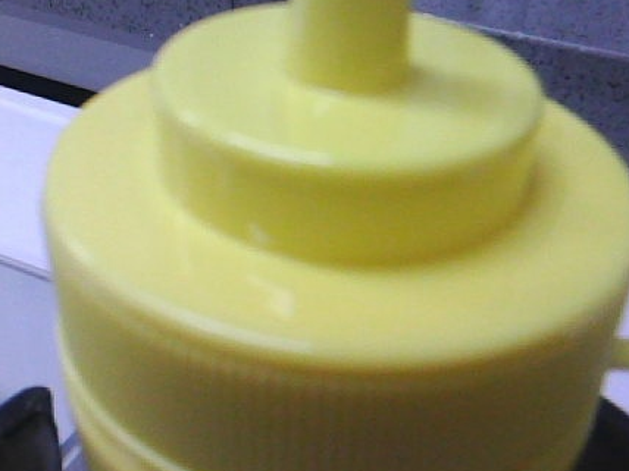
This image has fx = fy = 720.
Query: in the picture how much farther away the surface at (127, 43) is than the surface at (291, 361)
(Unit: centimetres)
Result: 34.5
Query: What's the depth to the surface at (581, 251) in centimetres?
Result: 6.8
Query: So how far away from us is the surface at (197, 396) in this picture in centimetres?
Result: 5.7
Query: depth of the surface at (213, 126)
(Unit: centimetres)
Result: 6.0
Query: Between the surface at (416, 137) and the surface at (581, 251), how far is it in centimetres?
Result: 2.0
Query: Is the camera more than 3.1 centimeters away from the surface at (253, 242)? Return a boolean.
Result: True
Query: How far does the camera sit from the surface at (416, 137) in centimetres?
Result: 6.1
